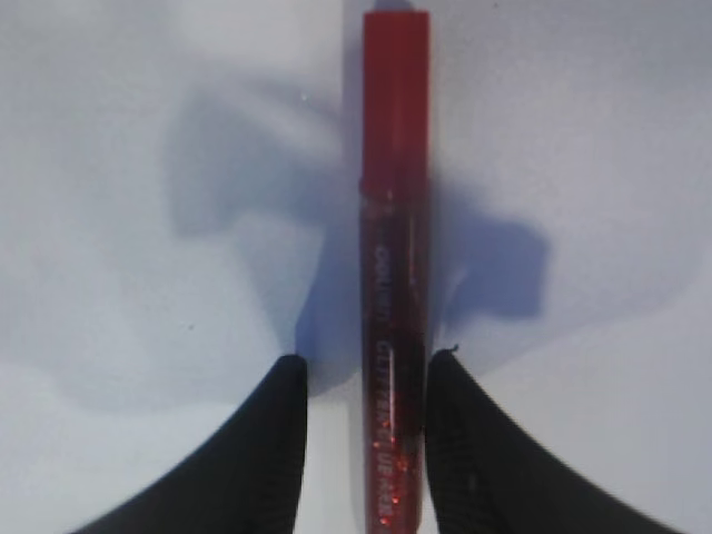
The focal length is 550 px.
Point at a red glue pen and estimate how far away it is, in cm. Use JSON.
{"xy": [393, 223], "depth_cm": 10.2}
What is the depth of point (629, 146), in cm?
10.9
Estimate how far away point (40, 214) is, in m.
0.11
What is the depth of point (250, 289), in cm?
11.8
